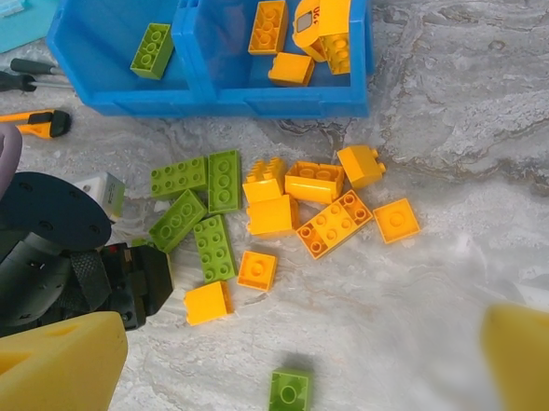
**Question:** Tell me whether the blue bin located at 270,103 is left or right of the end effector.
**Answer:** left

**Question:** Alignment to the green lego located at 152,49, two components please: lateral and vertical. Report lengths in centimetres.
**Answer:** left 18 centimeters / up 4 centimeters

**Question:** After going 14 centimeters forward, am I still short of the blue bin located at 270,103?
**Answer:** yep

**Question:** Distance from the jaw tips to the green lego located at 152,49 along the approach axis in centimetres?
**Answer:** 39 centimeters

